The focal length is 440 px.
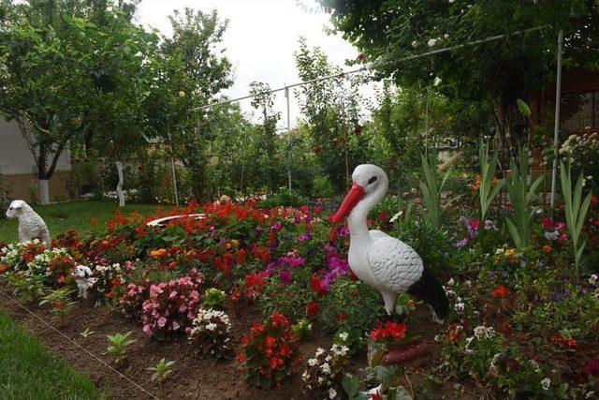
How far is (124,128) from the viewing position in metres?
7.90

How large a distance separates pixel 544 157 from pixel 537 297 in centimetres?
238

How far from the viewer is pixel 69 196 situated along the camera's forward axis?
12.1 m

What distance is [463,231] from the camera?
11.8 feet

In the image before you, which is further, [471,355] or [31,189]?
[31,189]

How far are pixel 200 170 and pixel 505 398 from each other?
22.5ft

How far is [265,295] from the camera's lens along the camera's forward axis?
9.70ft

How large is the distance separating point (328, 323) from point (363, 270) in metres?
0.65

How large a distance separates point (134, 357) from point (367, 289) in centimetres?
146

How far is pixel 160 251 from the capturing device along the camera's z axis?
376 cm

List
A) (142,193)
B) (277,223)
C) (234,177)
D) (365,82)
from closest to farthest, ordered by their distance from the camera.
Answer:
(277,223) → (365,82) → (234,177) → (142,193)

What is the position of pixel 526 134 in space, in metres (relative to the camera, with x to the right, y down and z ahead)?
(2.93, -0.84, 5.61)

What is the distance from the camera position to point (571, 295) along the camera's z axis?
249cm

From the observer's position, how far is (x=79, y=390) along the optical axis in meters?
2.22

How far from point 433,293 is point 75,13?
39.3ft

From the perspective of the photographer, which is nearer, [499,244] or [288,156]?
[499,244]

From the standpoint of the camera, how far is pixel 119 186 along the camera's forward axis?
8.80 meters

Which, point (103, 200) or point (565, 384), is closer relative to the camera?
point (565, 384)

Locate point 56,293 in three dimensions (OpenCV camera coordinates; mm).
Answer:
(-1829, 705, 3275)

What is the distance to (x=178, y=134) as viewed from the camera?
7.90 metres

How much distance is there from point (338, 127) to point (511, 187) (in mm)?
4246

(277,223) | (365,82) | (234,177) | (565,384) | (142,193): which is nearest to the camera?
(565,384)

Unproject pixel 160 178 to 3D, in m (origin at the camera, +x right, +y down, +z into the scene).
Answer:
(-3.16, -0.49, 9.88)
